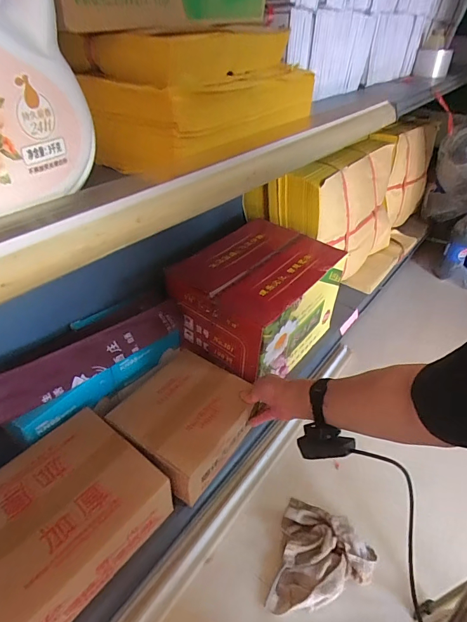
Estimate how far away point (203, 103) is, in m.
0.357
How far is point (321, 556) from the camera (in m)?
0.625
